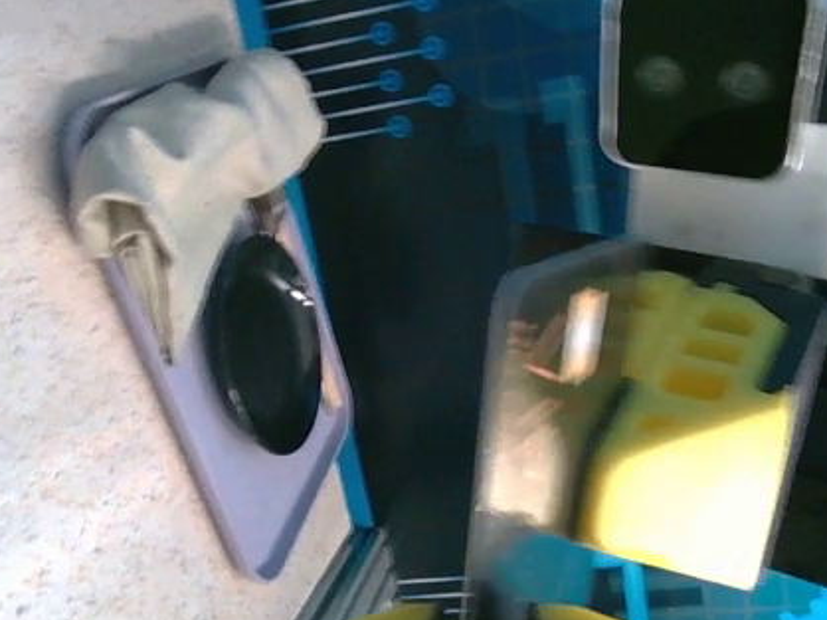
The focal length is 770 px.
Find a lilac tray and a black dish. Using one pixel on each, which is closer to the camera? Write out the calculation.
Lilac tray: at (218, 470), depth ≈ 46.5 cm
Black dish: at (262, 351), depth ≈ 51.9 cm
Depths: 46.5 < 51.9
Closer: lilac tray
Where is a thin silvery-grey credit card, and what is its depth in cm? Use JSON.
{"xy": [539, 381], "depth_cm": 8.5}
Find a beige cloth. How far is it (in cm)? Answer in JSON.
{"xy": [188, 153], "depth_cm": 40.0}
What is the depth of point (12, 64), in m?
0.345
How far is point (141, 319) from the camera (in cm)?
39.8
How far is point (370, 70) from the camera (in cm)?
63.2
